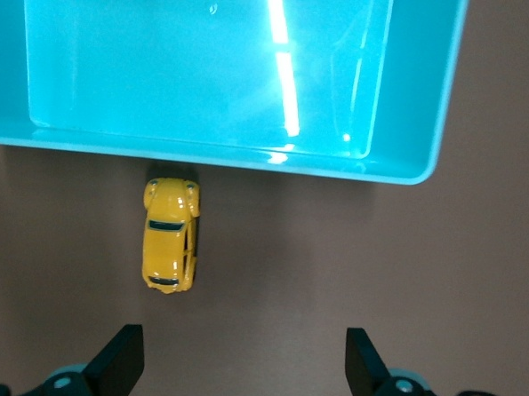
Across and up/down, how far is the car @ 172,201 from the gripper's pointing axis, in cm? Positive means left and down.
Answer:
[7.1, -6.3]
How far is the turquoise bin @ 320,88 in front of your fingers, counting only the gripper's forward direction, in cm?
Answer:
14.9
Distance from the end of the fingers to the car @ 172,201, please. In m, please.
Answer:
0.165
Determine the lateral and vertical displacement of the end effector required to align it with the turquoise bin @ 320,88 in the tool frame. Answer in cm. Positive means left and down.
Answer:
[-5.7, -16.2]
